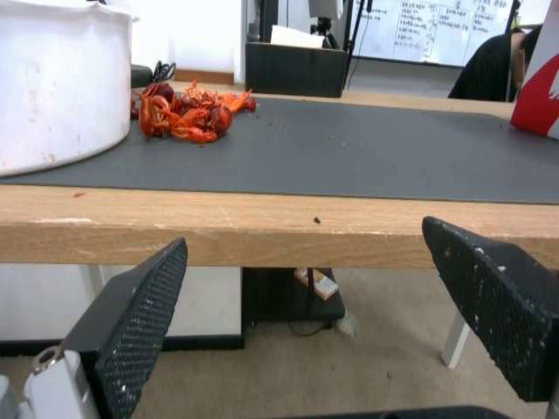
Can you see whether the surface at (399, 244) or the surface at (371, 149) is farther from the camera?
surface at (371, 149)

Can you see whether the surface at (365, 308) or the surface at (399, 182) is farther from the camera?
surface at (365, 308)

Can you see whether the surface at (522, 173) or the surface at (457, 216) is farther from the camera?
surface at (522, 173)

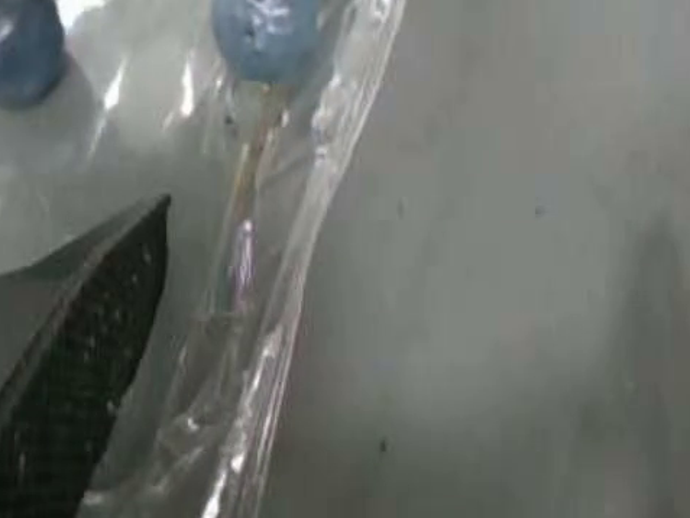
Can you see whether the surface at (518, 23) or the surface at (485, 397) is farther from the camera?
surface at (518, 23)

